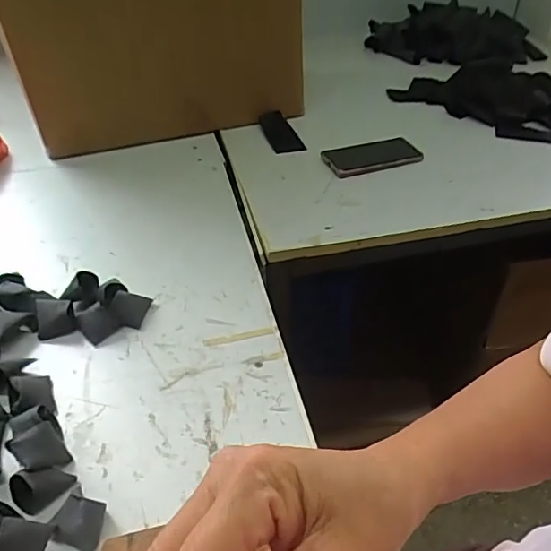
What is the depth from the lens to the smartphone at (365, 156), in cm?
85.3
